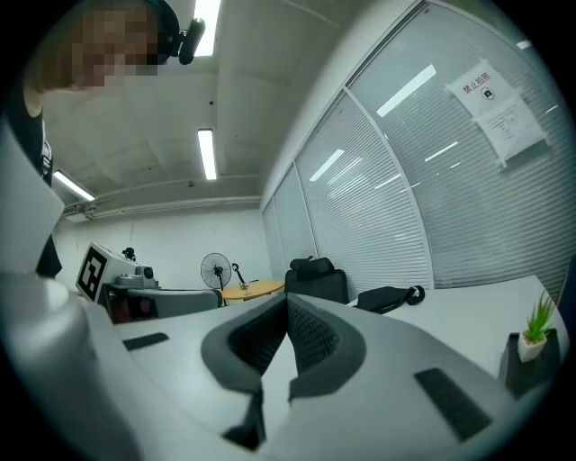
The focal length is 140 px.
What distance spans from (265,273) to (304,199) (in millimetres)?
2444

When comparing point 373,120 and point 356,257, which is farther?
point 356,257

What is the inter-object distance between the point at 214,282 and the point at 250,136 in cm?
311.2

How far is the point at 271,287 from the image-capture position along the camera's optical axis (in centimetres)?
167.3

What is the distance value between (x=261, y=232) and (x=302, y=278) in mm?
2615

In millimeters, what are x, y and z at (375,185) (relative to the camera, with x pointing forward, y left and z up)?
(803, -589, 291)

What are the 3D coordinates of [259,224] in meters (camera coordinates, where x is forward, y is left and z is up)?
(3.685, 0.788, 0.121)

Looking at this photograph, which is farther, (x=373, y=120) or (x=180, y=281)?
(x=180, y=281)

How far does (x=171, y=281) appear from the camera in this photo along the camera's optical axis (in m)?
2.644

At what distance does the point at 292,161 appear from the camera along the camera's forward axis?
5.742ft

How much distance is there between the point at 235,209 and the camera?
3604 mm

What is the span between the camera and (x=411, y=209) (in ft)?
1.997

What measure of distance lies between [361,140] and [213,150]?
77.64 inches

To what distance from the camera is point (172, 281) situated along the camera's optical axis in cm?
265.1

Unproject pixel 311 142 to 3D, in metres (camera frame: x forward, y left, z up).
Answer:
(1.365, -0.264, 0.969)

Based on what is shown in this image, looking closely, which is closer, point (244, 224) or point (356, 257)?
point (356, 257)

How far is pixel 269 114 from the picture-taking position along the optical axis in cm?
201.9

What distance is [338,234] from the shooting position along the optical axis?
1186 millimetres

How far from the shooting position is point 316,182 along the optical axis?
1.398 metres

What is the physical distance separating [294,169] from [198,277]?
10.663 feet

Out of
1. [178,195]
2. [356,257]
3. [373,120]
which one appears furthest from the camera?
[178,195]

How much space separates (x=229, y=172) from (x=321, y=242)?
303.6cm

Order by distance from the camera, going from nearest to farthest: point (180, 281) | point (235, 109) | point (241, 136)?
point (235, 109) → point (241, 136) → point (180, 281)
